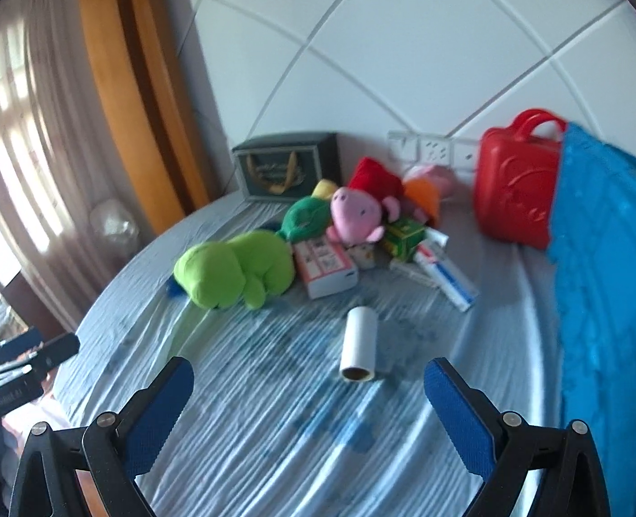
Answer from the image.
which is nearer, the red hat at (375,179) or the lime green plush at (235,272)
lime green plush
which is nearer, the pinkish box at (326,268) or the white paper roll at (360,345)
white paper roll
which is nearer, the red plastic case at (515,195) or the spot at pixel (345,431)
spot at pixel (345,431)
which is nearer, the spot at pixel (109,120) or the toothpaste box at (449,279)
toothpaste box at (449,279)
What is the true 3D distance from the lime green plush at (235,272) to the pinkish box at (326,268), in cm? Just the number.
14.6
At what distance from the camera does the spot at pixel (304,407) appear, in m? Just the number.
0.324
